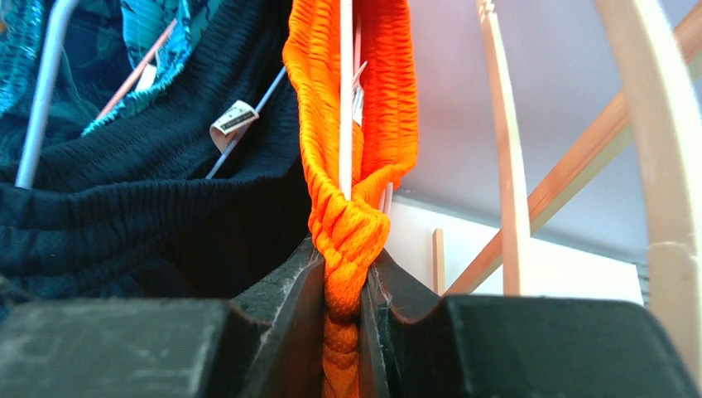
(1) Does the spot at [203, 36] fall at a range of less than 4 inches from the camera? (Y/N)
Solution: N
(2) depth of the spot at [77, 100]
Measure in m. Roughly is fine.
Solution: Depth: 0.28 metres.
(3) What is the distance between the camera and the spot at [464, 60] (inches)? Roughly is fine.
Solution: Estimated at 17 inches.
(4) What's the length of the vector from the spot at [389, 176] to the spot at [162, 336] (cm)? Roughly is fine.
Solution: That's roughly 11 centimetres.
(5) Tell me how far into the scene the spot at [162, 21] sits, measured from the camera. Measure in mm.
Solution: That's 249 millimetres.
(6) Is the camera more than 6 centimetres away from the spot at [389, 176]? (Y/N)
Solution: Y
